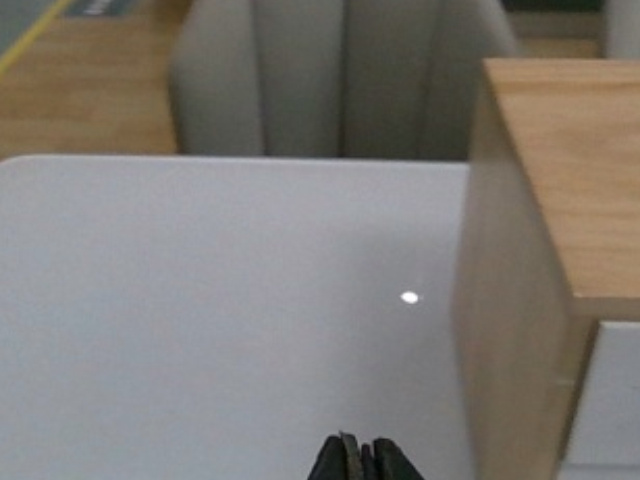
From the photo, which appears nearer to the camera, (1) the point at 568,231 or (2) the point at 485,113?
(1) the point at 568,231

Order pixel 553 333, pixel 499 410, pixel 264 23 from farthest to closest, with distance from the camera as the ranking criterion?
pixel 264 23 → pixel 499 410 → pixel 553 333

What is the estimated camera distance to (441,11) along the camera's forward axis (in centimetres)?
95.7

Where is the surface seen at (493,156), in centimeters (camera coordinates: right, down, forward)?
(9.9, -4.7, 48.3)

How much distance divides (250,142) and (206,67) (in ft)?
0.341

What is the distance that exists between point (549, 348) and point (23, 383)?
0.395m

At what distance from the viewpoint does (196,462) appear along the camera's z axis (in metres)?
0.525

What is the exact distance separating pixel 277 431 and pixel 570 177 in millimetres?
262

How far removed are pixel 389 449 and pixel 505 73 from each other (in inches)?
17.57

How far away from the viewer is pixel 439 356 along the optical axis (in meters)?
0.618

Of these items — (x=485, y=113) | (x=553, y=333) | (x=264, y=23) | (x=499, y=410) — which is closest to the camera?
(x=553, y=333)

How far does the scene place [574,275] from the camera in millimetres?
330

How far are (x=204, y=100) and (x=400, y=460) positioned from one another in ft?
2.957

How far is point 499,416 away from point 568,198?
0.420 ft

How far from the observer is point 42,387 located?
0.582 meters

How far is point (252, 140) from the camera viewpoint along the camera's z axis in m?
1.003

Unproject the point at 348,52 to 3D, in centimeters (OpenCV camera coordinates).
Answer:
(3.2, -22.0, 100.1)

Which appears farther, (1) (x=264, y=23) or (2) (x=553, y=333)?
(1) (x=264, y=23)

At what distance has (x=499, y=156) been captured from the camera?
0.469m

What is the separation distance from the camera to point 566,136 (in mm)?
440

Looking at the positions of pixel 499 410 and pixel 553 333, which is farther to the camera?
pixel 499 410

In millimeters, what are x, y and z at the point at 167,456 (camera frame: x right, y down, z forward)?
(-99, 141, 529)

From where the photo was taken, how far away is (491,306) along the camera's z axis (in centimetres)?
47.5
